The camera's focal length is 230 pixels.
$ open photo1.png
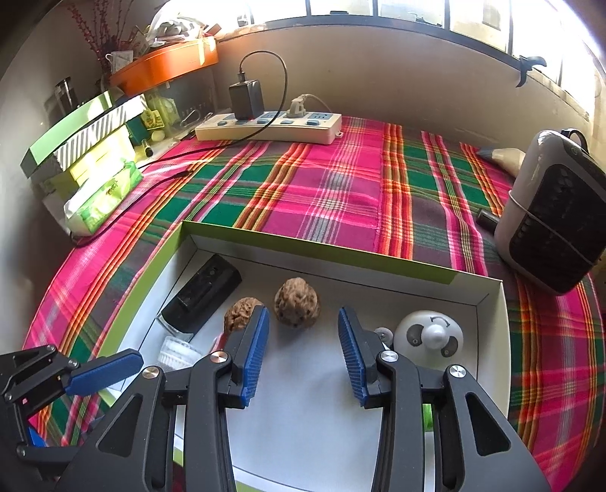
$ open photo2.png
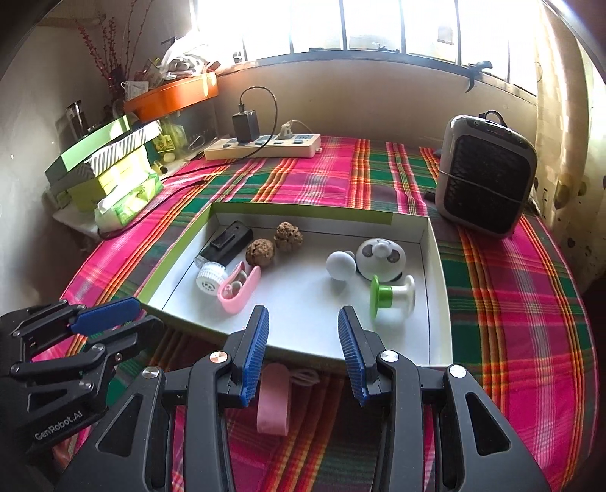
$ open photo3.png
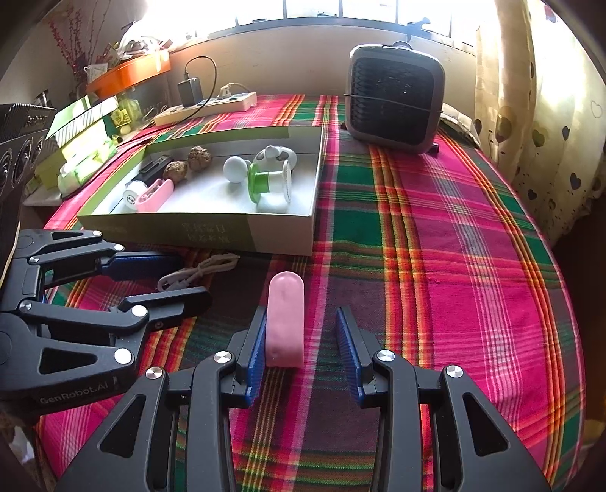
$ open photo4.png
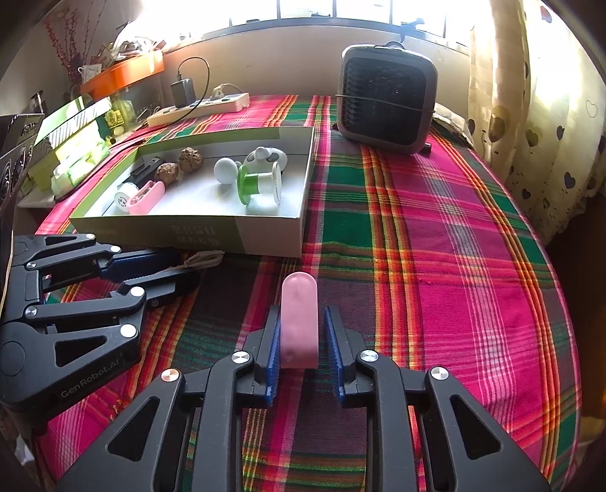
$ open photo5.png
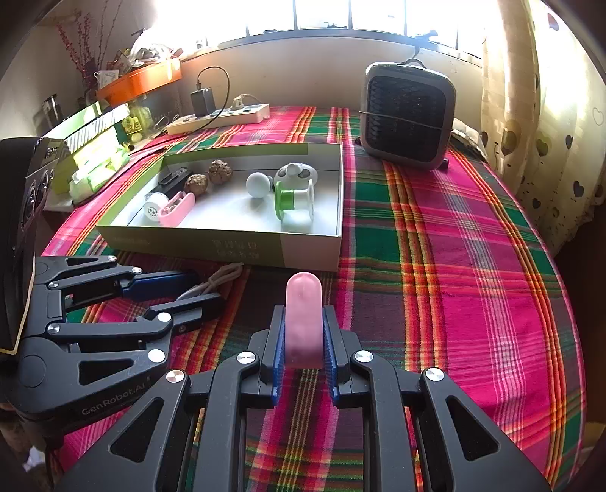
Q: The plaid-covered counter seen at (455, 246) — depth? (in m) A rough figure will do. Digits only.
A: 0.17
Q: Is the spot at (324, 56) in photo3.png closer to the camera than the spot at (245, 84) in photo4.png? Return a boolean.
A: True
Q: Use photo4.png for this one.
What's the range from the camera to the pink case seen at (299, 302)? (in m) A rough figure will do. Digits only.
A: 0.11
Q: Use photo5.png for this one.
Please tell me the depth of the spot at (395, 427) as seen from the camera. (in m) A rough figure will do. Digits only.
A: 0.05
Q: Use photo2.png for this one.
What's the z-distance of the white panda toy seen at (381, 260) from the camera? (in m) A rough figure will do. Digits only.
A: 0.19
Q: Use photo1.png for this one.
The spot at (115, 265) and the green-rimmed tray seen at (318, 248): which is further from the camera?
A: spot at (115, 265)
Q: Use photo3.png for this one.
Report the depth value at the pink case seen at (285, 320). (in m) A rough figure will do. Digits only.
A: 0.10
